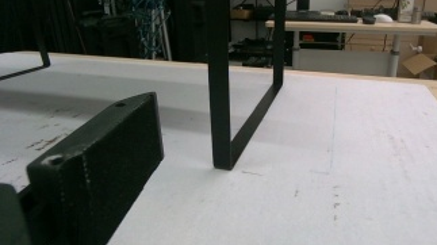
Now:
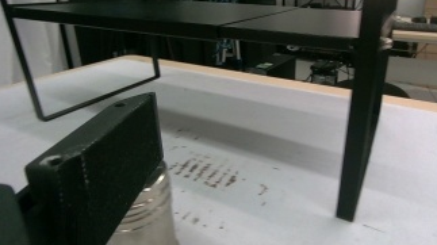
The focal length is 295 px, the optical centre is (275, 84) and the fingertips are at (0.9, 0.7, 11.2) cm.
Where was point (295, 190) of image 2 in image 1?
[177, 150]
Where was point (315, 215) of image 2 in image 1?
[193, 169]
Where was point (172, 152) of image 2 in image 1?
[41, 130]
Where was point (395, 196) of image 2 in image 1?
[282, 145]
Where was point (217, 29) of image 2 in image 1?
out of view
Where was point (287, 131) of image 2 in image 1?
[183, 102]
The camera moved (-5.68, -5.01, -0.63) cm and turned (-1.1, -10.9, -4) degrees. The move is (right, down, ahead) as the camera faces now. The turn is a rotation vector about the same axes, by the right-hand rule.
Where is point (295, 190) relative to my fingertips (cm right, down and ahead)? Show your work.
Match in image 1: (177, 150)
Lens distortion: small
With the camera's turn undone = (177, 150) rotated by (1.1, 10.9, 4) degrees = (233, 137)
Parallax in x = 233 - 295 = -62 px
Pixels from centre = 233 - 275 = -42 px
Depth = (focal length · move right - pixels from centre · move ahead) / parallax = (295 · (-5.68) - (-42) · (-0.63)) / (-62) = (-1675.6 - 26.46) / (-62) = -1702.06 / (-62) = 27.5 cm
Right of the camera = (x - centre x) · depth / focal length = (295 - 275) · 27.5 / 295 = 1.9 cm
Down from the camera = (y - centre y) · depth / focal length = (190 - 84) · 27.5 / 295 = 9.9 cm
Offset = (right, down, depth) - fingertips = (1.9, 9.9, 27.5) - (0.9, 0.7, 11.2) = (1.0, 9.2, 16.3) cm
Would closing now pinch that exact spot? no
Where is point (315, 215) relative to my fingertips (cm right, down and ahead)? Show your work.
Match in image 1: (193, 169)
Lens distortion: small
With the camera's turn undone = (193, 169) rotated by (1.1, 10.9, 4) degrees = (246, 156)
Parallax in x = 246 - 315 = -69 px
Pixels from centre = 246 - 275 = -29 px
Depth = (focal length · move right - pixels from centre · move ahead) / parallax = (295 · (-5.68) - (-29) · (-0.63)) / (-69) = (-1675.6 - 18.27) / (-69) = -1693.87 / (-69) = 24.5 cm
Right of the camera = (x - centre x) · depth / focal length = (315 - 275) · 24.5 / 295 = 3.3 cm
Down from the camera = (y - centre y) · depth / focal length = (215 - 84) · 24.5 / 295 = 10.9 cm
Offset = (right, down, depth) - fingertips = (3.3, 10.9, 24.5) - (0.9, 0.7, 11.2) = (2.4, 10.2, 13.3) cm
Would closing now pinch that exact spot? no
